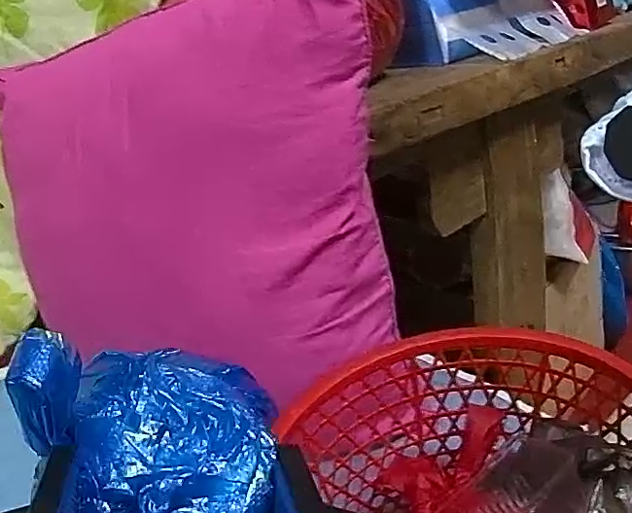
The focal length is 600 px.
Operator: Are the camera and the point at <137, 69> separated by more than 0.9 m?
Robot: No.
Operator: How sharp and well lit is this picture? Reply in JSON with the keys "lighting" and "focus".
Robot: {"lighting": "adequate, with bright glints on shiny plastic", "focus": "slightly soft"}
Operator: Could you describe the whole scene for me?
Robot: A bright pink pillow leans beside a rough wooden table or bench in a cluttered space. In front of it are a shiny, crumpled blue plastic bundle and a red mesh basket with some plastic items inside. A light green patterned fabric shows behind the pillow, and assorted items sit on and around the wooden furniture.
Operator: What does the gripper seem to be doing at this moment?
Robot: It seems to be picking up or moving a shiny blue plastic bundle, which sits between its dark jaws.
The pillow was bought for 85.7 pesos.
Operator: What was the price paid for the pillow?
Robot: 85.7 pesos
